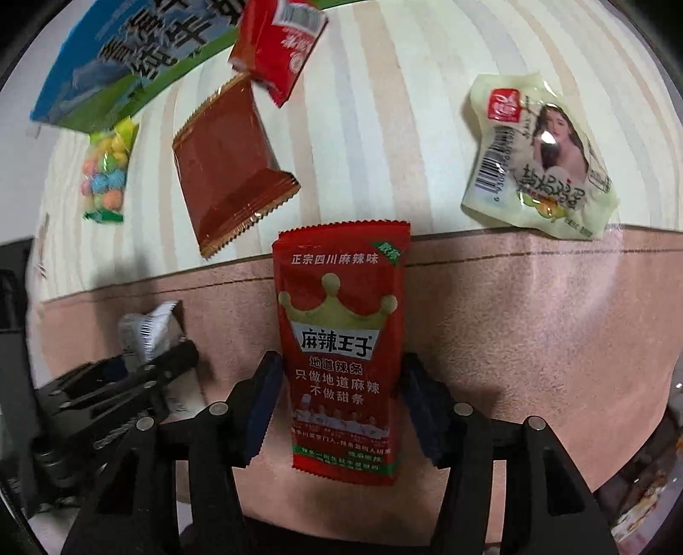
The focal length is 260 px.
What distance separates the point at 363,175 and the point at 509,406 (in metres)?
0.121

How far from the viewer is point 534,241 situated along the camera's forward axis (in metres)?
0.085

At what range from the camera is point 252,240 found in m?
0.117

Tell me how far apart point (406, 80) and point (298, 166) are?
0.063m

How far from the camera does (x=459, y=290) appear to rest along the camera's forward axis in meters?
0.096

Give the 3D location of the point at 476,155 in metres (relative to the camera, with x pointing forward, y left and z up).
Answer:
(0.084, -0.053, 0.052)

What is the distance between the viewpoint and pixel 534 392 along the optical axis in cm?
9.1

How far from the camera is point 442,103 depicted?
82mm

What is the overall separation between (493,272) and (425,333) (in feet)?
0.122

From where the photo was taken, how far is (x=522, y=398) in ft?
0.307

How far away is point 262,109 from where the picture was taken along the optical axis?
4.11 inches

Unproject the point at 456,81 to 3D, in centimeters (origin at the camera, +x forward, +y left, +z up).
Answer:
(7.8, -4.9, 8.9)

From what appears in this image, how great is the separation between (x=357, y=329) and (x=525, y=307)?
0.232 ft

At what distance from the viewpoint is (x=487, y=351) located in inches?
3.79

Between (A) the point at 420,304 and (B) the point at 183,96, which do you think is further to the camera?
(B) the point at 183,96

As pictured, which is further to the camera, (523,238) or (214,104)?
(214,104)
